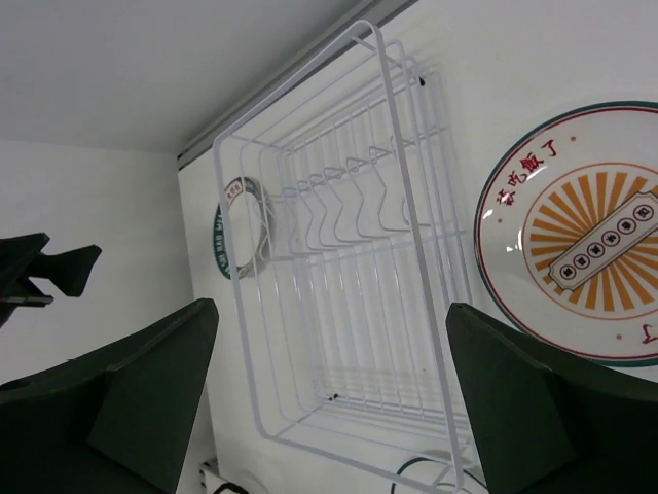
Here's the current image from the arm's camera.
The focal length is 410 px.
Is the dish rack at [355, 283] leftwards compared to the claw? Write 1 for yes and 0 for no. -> 0
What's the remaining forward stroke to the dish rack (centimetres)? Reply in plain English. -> The gripper's remaining advance to be level with the dish rack is 23.9 cm.
